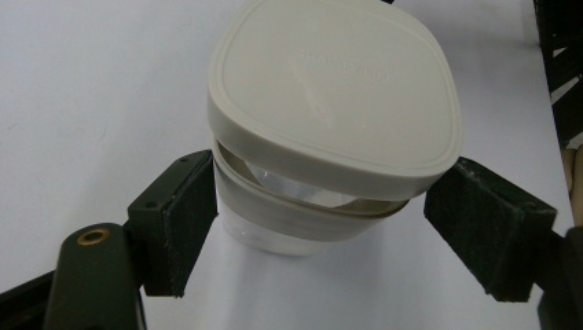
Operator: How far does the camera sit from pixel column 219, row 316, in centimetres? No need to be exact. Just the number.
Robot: 16
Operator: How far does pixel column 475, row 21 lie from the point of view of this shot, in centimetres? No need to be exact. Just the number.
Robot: 30
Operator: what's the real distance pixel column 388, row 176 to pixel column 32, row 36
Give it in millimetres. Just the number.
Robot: 273
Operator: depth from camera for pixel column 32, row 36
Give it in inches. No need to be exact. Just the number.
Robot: 8
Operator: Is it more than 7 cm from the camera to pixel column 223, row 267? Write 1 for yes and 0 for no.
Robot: 1
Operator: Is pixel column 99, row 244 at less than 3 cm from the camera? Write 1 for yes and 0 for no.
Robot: 0
